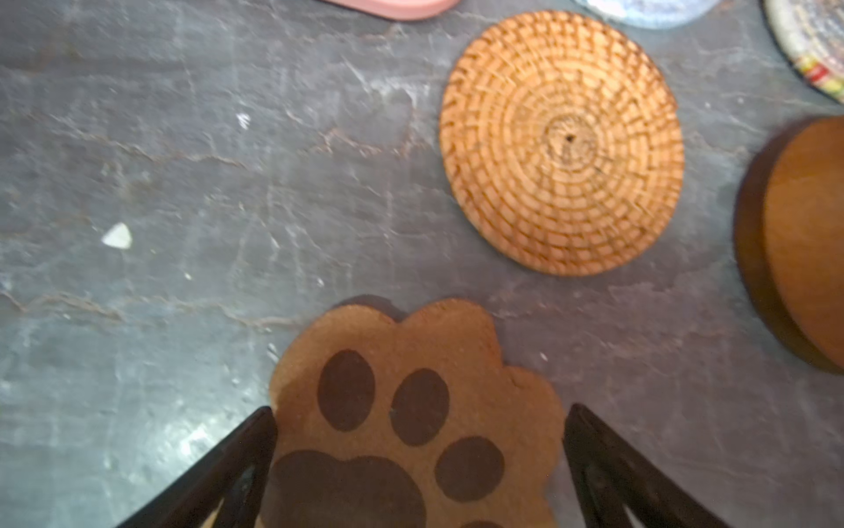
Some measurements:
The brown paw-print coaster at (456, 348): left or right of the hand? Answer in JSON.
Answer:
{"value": "right"}
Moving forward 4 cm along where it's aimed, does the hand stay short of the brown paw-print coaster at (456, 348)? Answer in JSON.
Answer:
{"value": false}
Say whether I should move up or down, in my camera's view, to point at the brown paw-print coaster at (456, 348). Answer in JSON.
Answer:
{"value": "up"}
